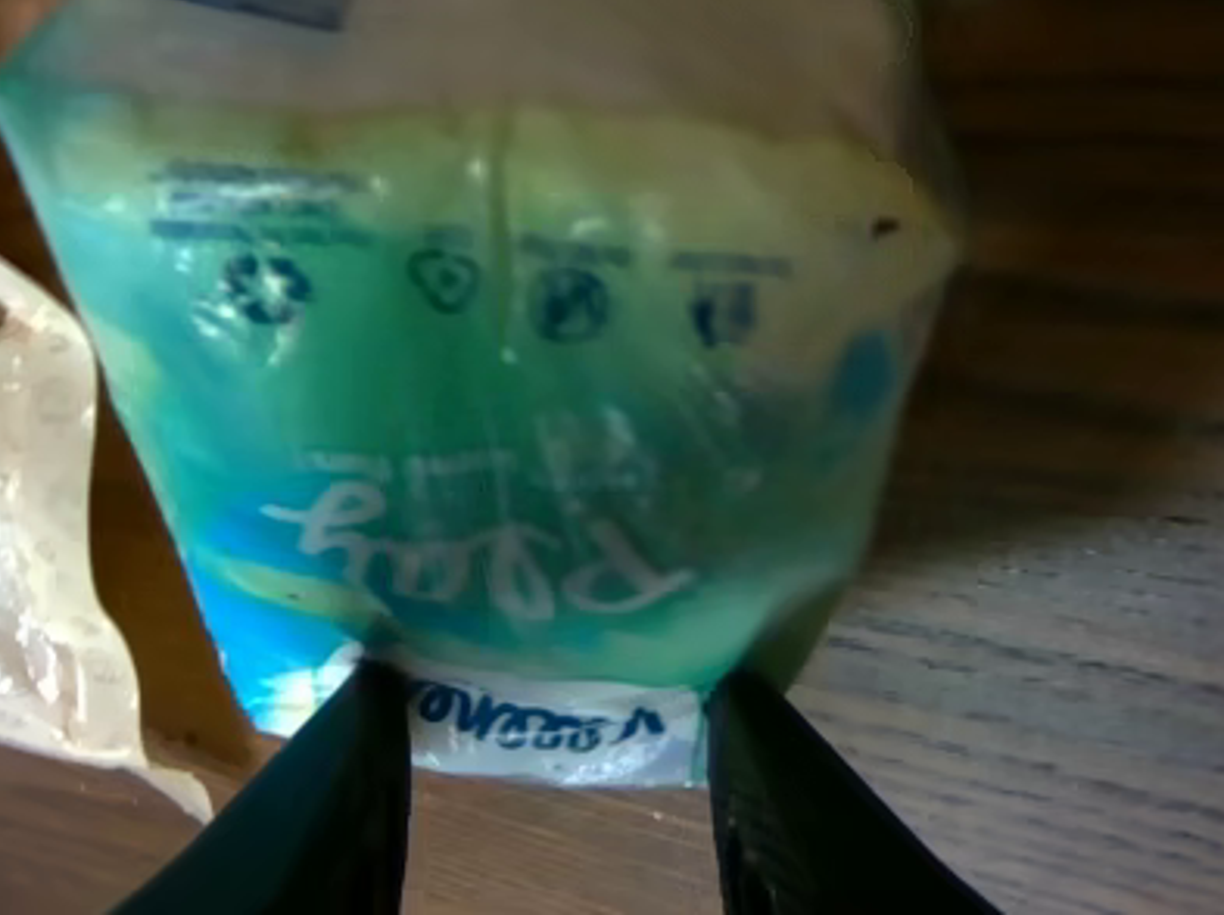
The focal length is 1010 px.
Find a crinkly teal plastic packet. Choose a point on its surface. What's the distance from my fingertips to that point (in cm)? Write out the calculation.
Where the fingertips would meet: pixel (568, 721), depth ≈ 9.5 cm
Crinkly teal plastic packet: pixel (478, 178), depth ≈ 6.1 cm
Ahead = object depth - fingertip depth = 6.1 - 9.5 = -3.4 cm
Right of the fingertips ≈ -0.5 cm
Down from the fingertips ≈ -4.5 cm
Straight-line distance = √(ahead² + right² + down²) = √((-3.4)² + (-0.5)² + (-4.5)²) = 5.7 cm
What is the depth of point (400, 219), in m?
0.06
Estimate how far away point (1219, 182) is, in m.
0.07
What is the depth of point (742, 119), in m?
0.06
